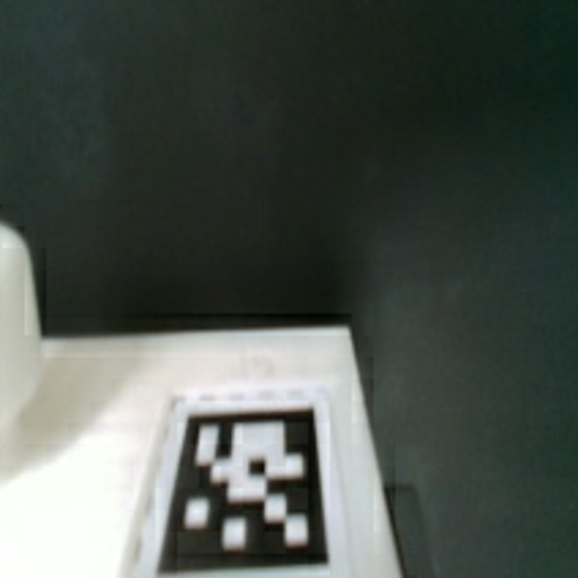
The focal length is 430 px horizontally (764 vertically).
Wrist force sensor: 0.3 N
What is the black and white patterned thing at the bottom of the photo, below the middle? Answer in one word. Marker
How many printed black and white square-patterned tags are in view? There is one patterned tag in view.
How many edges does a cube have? A cube has twelve edges.
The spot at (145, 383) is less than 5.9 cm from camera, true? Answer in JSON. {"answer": false}
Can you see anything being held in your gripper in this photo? No, nothing can be seen held in a gripper here.
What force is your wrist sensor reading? 0.3 N
